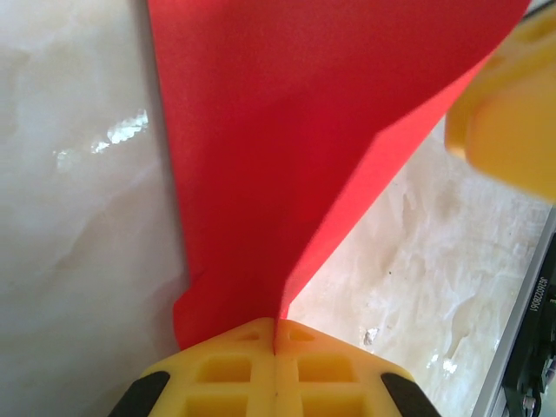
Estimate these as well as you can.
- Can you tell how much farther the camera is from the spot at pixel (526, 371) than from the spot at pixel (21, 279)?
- 22.3 cm
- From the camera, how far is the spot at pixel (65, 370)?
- 6.6 cm
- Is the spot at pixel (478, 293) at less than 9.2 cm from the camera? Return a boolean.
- False
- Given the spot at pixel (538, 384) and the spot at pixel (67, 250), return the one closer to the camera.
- The spot at pixel (67, 250)
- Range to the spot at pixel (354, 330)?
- 13.0 cm
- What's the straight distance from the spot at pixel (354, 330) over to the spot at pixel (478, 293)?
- 13.6 cm
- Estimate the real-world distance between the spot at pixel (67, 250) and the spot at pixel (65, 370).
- 2.4 cm
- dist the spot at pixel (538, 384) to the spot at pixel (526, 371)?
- 1.9 cm
